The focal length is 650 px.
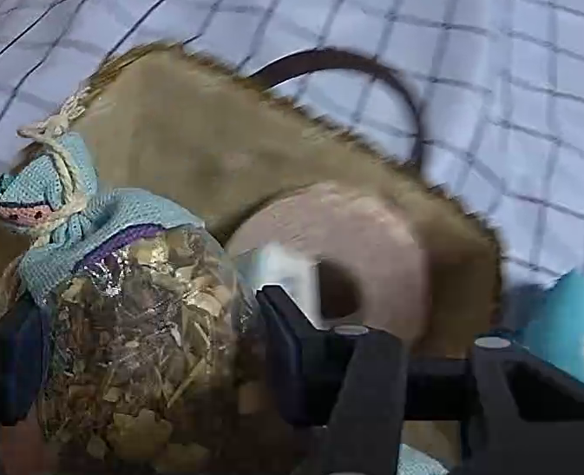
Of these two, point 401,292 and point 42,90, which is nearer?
point 401,292

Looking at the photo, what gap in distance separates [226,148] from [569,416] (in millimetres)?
200

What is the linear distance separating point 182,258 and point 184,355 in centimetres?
2.0

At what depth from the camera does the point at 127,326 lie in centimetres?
11.9

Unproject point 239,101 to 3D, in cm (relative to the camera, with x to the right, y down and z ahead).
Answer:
(-2.0, -5.2, 24.6)

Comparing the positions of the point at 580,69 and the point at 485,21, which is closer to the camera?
the point at 485,21

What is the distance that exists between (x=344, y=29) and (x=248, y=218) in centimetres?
15.8

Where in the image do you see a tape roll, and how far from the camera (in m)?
[346,260], 0.258 m

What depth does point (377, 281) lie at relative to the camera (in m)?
0.26

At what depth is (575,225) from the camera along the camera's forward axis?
36.1 centimetres

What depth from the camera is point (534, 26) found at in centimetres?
40.6

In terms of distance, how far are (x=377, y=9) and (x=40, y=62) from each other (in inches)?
7.86

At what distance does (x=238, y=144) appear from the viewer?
25.9cm

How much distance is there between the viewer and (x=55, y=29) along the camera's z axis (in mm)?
324

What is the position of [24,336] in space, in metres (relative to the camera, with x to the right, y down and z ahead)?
(-0.045, 0.018, 0.105)

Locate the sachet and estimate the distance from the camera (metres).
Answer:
(138,330), 0.119 metres

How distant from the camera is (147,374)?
11.6 centimetres

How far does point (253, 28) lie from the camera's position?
0.35 metres

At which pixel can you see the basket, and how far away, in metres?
[433,208], 0.262 metres

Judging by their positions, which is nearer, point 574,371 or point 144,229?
point 144,229
